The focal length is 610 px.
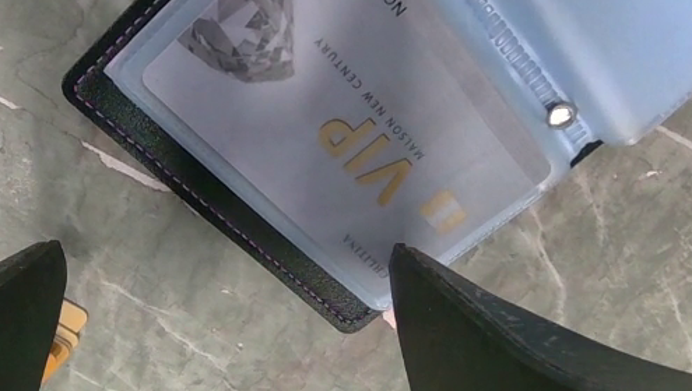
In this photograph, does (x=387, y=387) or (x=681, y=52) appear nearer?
(x=681, y=52)

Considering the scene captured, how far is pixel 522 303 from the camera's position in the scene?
0.187 metres

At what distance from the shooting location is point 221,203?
0.467 ft

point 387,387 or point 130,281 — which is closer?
point 130,281

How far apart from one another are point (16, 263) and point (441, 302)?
0.279 ft

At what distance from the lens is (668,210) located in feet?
0.593

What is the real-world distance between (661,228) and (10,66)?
17.6 cm

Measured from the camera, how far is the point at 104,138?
13.7cm

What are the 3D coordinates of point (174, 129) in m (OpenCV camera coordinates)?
(-0.038, -0.015, 0.129)

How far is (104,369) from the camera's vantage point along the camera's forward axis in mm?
169

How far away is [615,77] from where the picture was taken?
148 mm

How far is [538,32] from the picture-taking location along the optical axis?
0.456 ft

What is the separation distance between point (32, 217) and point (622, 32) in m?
0.145

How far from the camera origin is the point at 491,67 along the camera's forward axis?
0.453 feet

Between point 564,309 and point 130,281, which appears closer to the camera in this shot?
point 130,281

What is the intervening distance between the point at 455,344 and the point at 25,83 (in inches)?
4.16

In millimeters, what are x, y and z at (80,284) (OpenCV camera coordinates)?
(-71, 24, 154)

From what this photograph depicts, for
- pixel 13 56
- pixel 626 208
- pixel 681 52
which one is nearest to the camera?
pixel 13 56

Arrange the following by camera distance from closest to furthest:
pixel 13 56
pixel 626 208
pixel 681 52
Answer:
pixel 13 56, pixel 681 52, pixel 626 208

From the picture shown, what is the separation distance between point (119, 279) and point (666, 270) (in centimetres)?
15.7

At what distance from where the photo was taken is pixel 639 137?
157 millimetres

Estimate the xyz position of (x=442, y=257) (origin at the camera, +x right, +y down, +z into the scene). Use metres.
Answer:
(0.024, 0.016, 0.160)

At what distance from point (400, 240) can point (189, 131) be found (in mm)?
59
